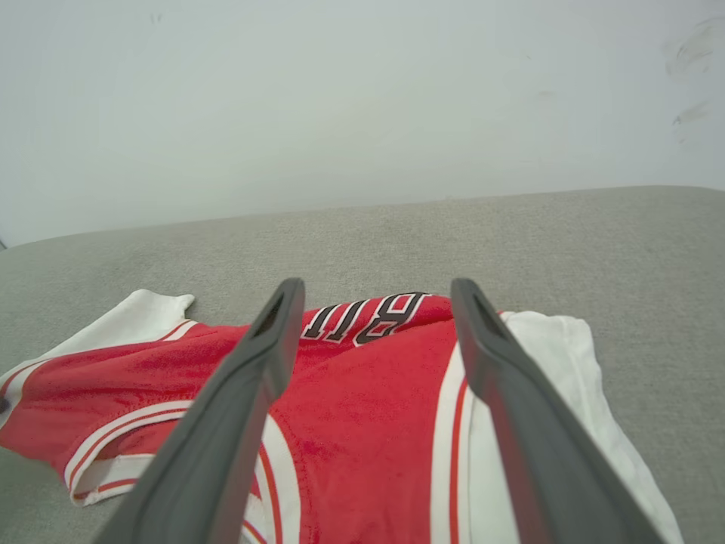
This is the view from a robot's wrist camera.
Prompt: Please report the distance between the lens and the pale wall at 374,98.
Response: ~21.9 inches.

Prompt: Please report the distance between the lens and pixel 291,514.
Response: ~7.4 inches.

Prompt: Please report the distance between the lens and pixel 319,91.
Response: ~22.2 inches.

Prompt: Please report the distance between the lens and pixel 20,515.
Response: ~8.9 inches.

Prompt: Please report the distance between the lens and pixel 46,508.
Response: ~8.9 inches.

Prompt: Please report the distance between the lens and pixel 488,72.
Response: ~20.2 inches.

